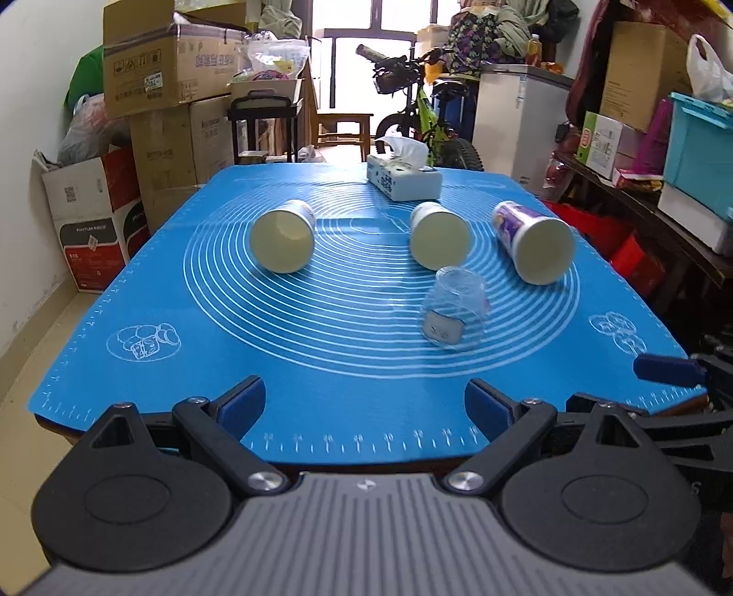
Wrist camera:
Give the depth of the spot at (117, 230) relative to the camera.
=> The camera is 85.1 cm from the spot at (117, 230).
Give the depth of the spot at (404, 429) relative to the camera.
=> The camera is 21.1 cm from the spot at (404, 429).
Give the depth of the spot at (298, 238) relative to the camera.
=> The camera is 33.2 cm from the spot at (298, 238).
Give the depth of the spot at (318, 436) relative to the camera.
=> The camera is 20.4 cm from the spot at (318, 436).
